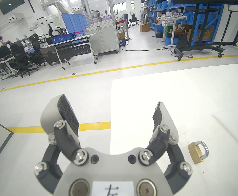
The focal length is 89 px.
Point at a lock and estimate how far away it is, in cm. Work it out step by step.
Pixel: (197, 152)
Edges: (195, 141), (203, 161)
Size in the image = √((203 − 195)² + (161 − 141)²) = 22 px
Physical size ≈ 4.7 cm
Distance from the camera = focal length × physical size ÷ size in the image = 89 × 4.7 ÷ 22 = 19.0 cm
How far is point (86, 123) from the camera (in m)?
1.162
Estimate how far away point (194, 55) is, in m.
1.965
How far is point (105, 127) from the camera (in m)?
1.082
